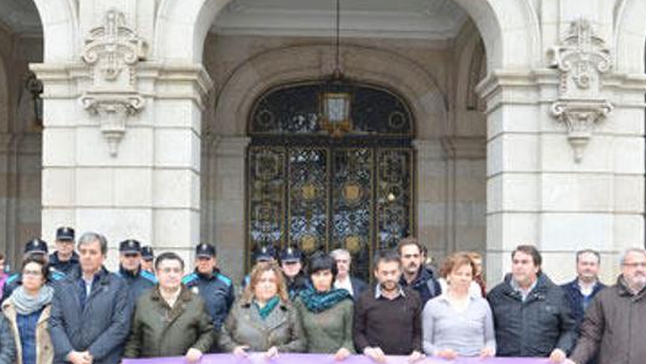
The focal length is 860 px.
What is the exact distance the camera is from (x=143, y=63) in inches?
425

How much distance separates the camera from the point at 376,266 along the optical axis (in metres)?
6.45

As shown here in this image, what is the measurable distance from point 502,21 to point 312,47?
5932mm

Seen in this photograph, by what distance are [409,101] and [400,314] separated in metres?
11.0

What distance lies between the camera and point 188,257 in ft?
35.8

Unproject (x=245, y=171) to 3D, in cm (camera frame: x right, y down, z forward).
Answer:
(-150, -20, 1660)

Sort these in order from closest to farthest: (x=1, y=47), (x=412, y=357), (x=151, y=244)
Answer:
(x=412, y=357) < (x=151, y=244) < (x=1, y=47)

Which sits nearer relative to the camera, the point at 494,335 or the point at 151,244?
the point at 494,335

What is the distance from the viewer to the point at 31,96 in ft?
54.2

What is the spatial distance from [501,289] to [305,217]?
1033cm

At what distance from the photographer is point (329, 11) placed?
16.1 metres

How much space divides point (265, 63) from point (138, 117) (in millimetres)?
6069

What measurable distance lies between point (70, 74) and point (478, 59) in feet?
27.6

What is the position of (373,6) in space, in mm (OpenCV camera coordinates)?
(929, -3185, 15854)

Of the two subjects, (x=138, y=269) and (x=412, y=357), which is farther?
(x=138, y=269)

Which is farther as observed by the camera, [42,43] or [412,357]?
[42,43]

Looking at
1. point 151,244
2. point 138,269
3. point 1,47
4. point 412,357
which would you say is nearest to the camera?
point 412,357

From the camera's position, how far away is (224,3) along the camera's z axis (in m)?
12.2

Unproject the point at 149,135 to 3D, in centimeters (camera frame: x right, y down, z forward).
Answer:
(-219, -58, 1086)

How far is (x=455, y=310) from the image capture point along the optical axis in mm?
6103

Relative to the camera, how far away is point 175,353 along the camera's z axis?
5.97m

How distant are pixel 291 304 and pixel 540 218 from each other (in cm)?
572

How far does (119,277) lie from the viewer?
20.0 feet
